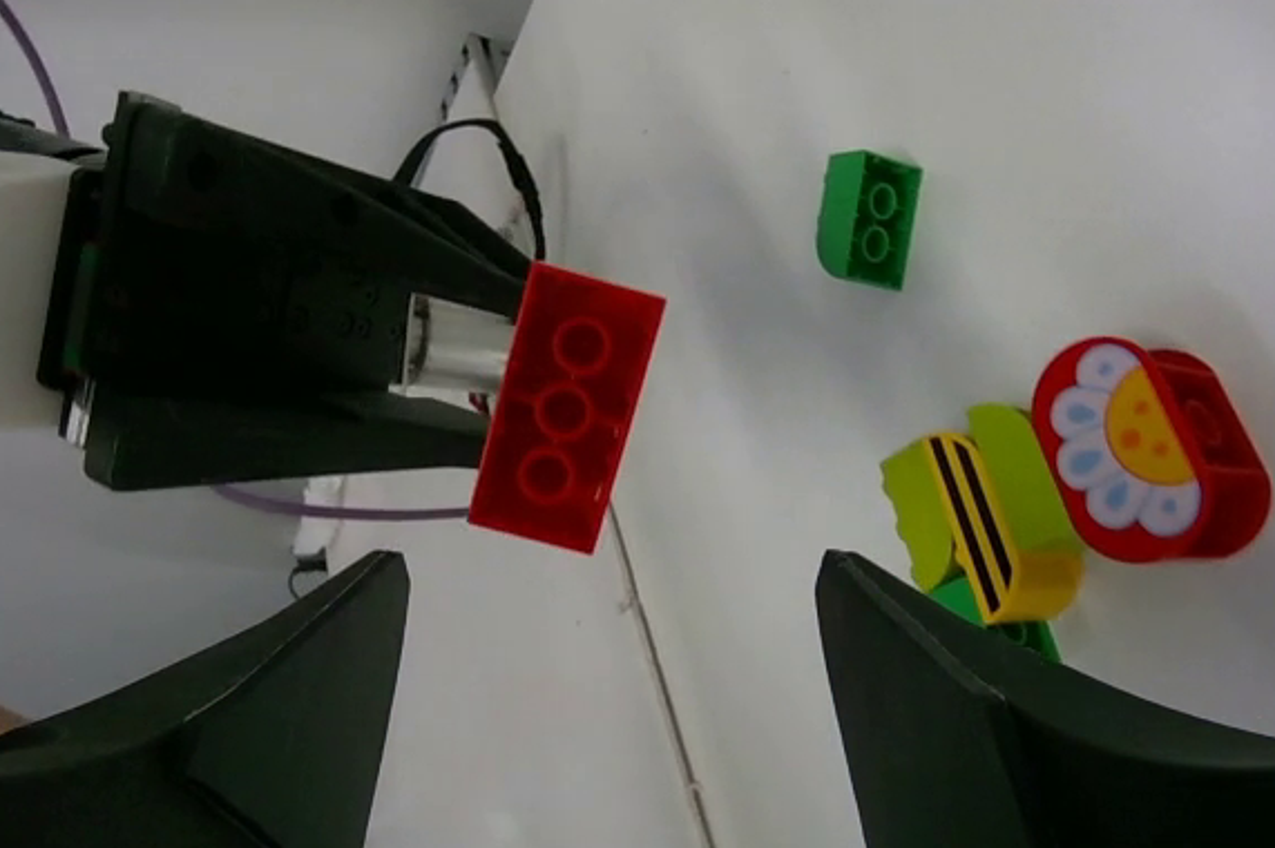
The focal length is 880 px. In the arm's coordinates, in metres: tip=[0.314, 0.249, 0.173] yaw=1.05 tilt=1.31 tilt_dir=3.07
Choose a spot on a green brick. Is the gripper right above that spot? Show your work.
Green brick: pixel (871, 193)
Going straight down, the gripper lands at: (1179, 587)
Offset right in the picture ~ -0.077 m
Offset up in the picture ~ 0.148 m
Picture right, in the arm's axes = (cos(yaw), sin(yaw)) = (cos(1.05), sin(1.05)) = (0.498, 0.867)
Picture up, in the arm's axes = (-sin(yaw), cos(yaw)) = (-0.867, 0.498)
Move = offset right * picture right + offset up * picture up = -0.077 * (0.498, 0.867) + 0.148 * (-0.867, 0.498) = (-0.167, 0.007) m
New position = tip + move = (0.314, 0.249) + (-0.167, 0.007) = (0.147, 0.256) m
Length of the move = sqrt((-0.167)**2 + 0.007**2) = 0.167 m
Lined up (within 0.02 m)? 0.167 >= 0.02, so no
